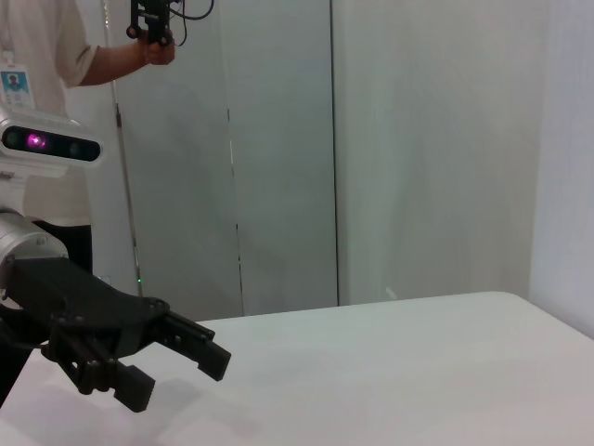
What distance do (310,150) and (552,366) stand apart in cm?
126.8

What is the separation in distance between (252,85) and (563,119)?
119.2 centimetres

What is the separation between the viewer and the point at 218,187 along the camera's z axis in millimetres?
1803

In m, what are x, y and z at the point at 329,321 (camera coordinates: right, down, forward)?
(0.033, 0.123, 0.717)

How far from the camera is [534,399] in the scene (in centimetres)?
53.5

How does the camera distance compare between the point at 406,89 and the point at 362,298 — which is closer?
the point at 406,89

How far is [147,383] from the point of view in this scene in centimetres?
34.1

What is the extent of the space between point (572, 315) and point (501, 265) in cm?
36.2

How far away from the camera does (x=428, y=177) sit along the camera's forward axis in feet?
4.126

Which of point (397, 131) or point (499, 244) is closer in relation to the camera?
point (499, 244)

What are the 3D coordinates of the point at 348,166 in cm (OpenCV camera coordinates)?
(13.7, -17.4, 169.0)

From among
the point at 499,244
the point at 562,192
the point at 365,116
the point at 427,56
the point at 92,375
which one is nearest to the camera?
the point at 92,375

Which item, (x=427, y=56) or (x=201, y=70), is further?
(x=201, y=70)

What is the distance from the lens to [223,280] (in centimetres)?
188.8

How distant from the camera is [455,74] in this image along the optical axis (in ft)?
3.649

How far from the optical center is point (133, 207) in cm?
180.3

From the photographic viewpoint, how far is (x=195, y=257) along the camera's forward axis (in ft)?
6.114

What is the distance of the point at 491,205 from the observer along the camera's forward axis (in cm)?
105.0

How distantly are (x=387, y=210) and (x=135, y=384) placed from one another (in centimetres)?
119.2

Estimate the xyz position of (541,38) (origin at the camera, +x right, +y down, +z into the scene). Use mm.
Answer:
(369, -288, 879)

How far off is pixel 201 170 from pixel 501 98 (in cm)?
104.1

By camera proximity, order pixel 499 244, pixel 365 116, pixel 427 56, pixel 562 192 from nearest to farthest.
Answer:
pixel 562 192 → pixel 499 244 → pixel 427 56 → pixel 365 116

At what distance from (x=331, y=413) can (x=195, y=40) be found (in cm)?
140.3
